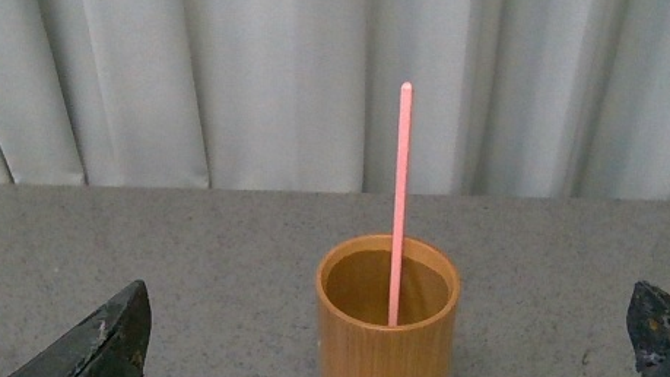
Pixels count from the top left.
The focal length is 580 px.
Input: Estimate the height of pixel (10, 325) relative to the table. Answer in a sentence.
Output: Measured up from the table, pixel (10, 325) is at 0 centimeters.
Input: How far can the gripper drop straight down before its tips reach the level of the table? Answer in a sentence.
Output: The fingertips are 28 centimeters off the table.
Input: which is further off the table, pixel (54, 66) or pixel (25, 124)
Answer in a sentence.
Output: Of pixel (54, 66) and pixel (25, 124), pixel (54, 66) is higher.
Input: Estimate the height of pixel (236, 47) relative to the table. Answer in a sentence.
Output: Measured up from the table, pixel (236, 47) is at 16 centimeters.
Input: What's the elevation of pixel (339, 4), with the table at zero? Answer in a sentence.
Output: Relative to the table, the height of pixel (339, 4) is 21 centimeters.
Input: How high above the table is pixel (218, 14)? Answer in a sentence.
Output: Pixel (218, 14) is 19 centimeters above the table.
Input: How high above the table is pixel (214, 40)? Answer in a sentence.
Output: Measured up from the table, pixel (214, 40) is at 16 centimeters.
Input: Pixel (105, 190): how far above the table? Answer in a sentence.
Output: Relative to the table, the height of pixel (105, 190) is 0 centimeters.
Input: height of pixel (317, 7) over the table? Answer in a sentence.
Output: Measured up from the table, pixel (317, 7) is at 21 centimeters.
